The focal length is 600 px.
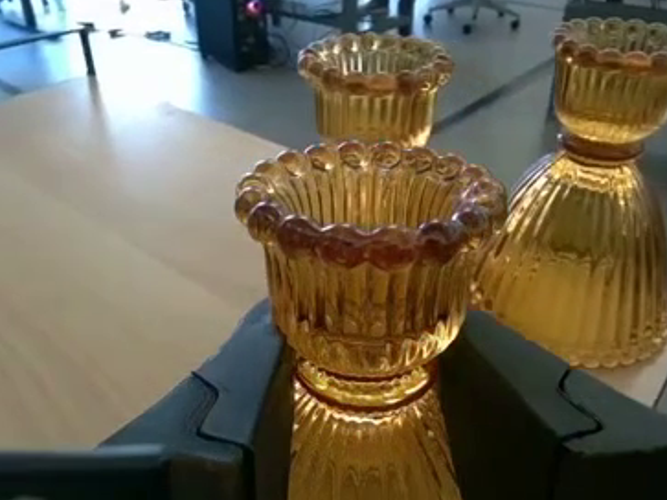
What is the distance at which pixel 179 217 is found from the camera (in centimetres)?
25.6

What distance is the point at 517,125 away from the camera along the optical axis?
9.105ft

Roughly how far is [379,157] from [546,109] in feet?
10.160

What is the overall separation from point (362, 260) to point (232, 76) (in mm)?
3458

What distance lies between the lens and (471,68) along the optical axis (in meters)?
3.434

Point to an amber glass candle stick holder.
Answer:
(368, 249)

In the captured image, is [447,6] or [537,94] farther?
[447,6]

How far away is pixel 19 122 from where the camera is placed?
1.135 ft

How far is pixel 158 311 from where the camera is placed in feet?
0.673

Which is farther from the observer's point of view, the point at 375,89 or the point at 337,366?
the point at 375,89

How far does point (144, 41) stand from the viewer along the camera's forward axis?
3942 millimetres

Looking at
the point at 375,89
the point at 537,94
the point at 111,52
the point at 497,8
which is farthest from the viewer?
the point at 497,8

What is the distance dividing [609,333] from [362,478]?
0.118 meters

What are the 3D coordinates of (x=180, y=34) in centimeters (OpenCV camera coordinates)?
(-102.6, -145.1, 391.8)

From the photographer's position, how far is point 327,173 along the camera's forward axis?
0.096 m

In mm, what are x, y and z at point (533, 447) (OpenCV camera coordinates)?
(22, 22, 68)

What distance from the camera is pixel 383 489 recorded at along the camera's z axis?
9.4 centimetres
